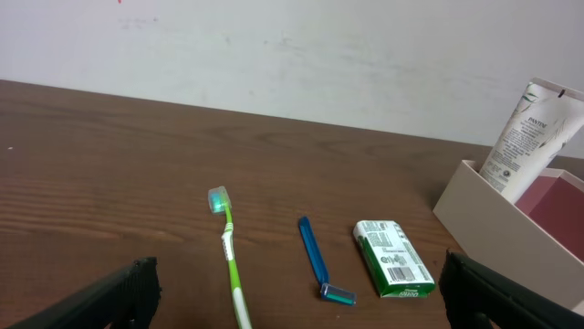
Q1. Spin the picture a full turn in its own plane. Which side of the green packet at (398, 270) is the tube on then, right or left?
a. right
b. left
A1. a.

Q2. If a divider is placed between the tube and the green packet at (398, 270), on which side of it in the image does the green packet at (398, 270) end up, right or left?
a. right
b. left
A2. b.

